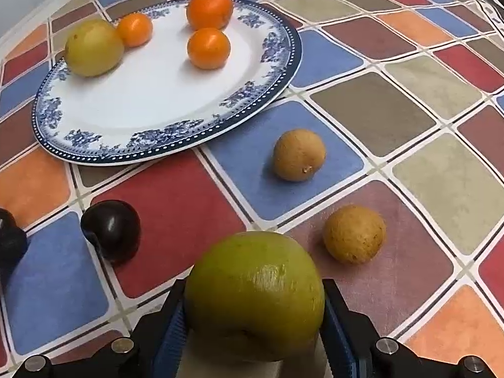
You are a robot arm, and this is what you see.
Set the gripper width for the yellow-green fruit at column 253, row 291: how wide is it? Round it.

2 in

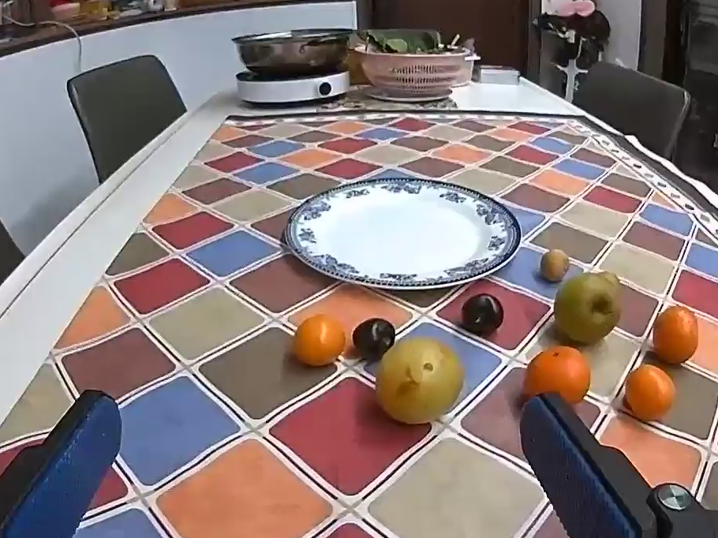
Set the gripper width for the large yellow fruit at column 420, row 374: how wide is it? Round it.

2 in

